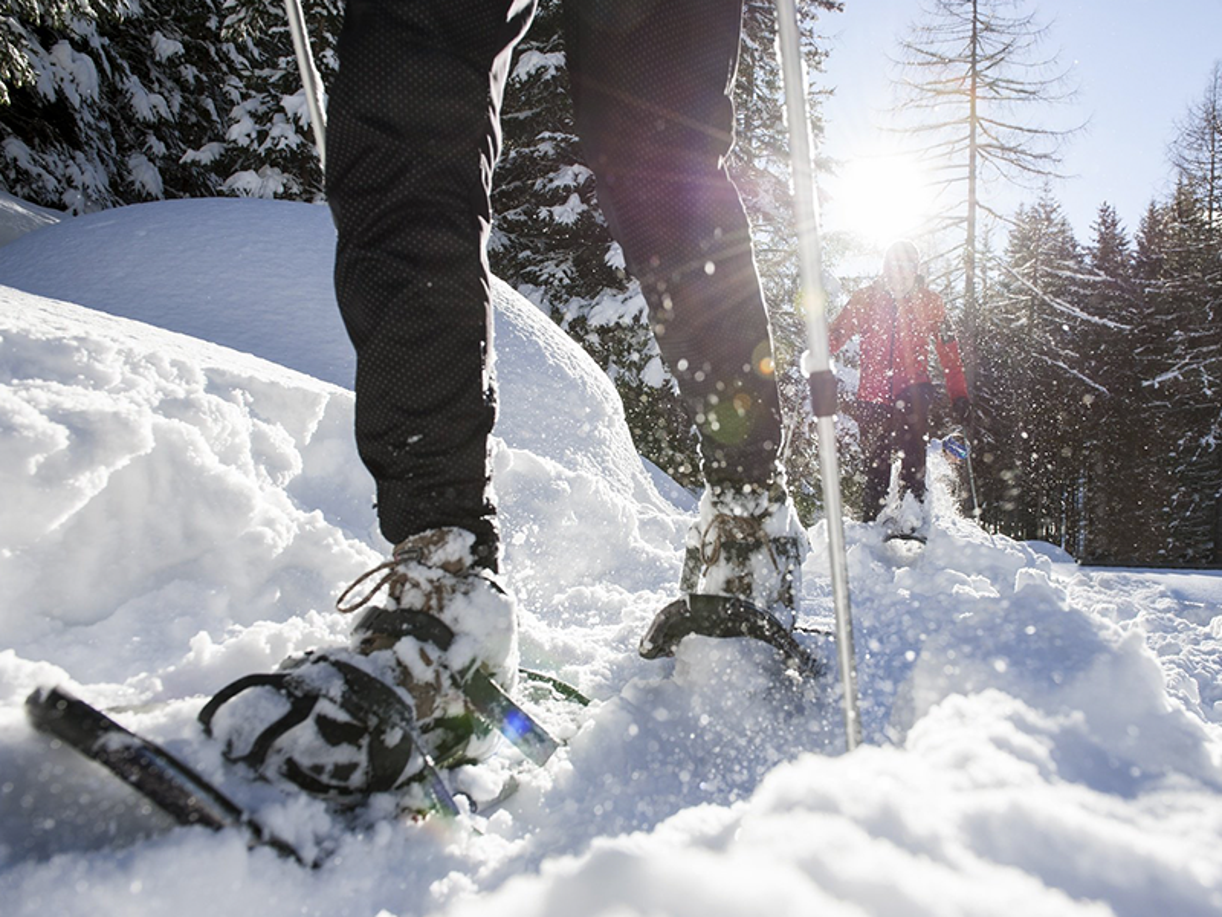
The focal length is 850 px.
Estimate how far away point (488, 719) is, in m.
0.773
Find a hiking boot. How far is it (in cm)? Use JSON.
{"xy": [384, 679], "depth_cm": 73.3}
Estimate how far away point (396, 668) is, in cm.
74.3
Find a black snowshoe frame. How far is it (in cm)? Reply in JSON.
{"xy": [724, 627], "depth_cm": 91.8}
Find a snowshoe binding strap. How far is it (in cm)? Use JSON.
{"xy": [358, 728], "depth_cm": 68.9}
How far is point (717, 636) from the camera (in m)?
0.920
